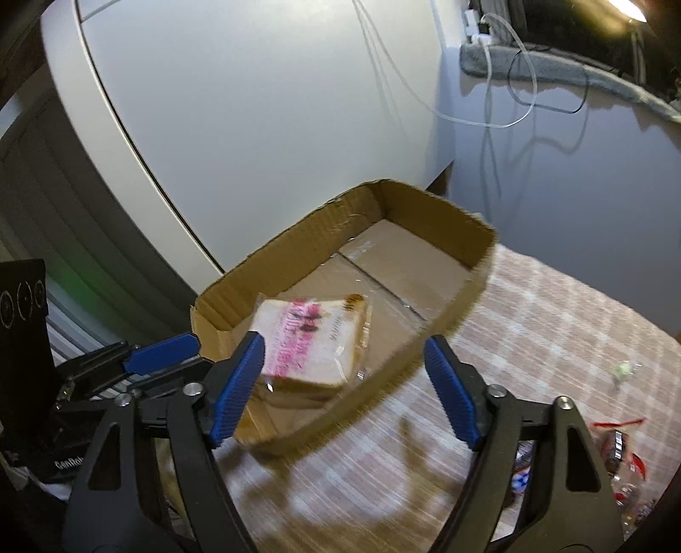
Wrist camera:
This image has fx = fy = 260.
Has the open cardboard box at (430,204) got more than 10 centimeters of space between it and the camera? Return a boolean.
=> True
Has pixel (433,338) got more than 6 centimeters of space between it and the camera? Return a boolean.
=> True
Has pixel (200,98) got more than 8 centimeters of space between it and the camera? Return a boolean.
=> True
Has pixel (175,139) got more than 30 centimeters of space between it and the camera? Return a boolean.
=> False
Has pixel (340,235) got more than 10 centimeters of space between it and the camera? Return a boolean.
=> True
